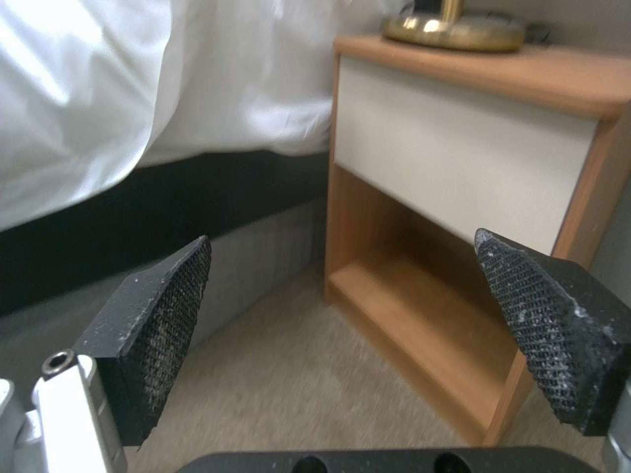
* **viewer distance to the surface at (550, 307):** 84mm.
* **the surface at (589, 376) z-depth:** 73mm.
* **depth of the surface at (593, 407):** 73mm.
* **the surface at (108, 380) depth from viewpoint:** 71mm.
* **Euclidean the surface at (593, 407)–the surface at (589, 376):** 5mm.
